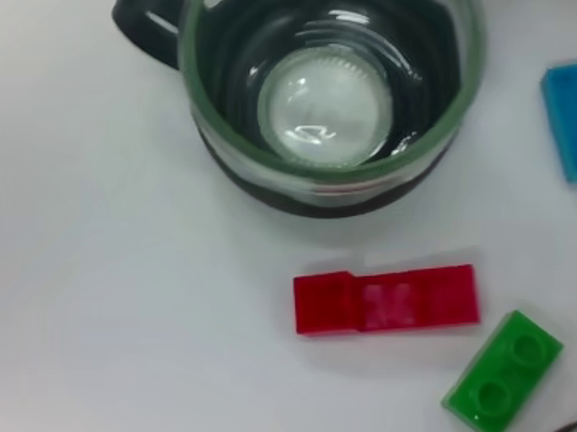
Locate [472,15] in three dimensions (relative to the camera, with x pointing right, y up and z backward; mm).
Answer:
(46, 51, -223)

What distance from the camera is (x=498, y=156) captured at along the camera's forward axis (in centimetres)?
26.2

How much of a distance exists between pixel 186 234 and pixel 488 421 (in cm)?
9.9

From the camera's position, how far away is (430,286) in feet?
0.804

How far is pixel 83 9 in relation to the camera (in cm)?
27.9

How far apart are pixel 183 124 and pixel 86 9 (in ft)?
0.164

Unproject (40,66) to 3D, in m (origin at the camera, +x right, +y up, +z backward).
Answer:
(-0.077, 0.047, -0.275)

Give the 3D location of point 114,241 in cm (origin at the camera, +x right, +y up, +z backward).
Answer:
(-5.1, -0.8, -26.0)

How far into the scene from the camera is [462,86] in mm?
220

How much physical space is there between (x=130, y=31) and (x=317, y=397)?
11.6 cm

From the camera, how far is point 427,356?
24.8cm

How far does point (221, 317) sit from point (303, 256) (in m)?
0.029

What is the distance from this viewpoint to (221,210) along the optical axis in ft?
0.857

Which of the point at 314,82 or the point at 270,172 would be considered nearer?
the point at 270,172

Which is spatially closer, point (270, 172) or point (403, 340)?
point (270, 172)

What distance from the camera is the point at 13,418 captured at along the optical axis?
24.8 centimetres

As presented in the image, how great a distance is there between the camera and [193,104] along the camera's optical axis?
220 millimetres

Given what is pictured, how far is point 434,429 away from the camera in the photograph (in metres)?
0.243

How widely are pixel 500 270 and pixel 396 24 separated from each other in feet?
0.250

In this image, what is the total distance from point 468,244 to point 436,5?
2.69 inches
